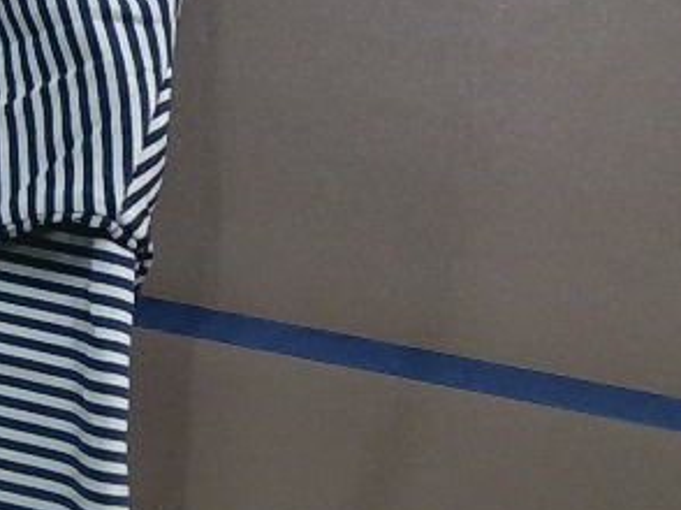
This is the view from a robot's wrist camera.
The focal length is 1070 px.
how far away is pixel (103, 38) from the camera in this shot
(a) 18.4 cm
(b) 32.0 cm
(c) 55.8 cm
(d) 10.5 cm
(b)
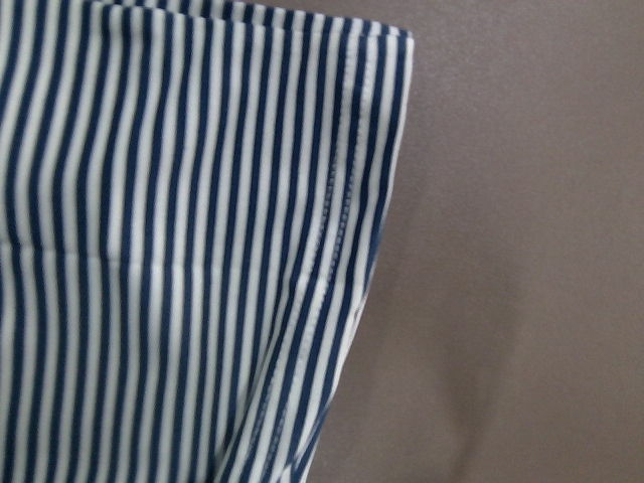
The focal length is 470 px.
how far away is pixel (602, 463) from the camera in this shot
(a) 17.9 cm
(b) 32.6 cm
(a)
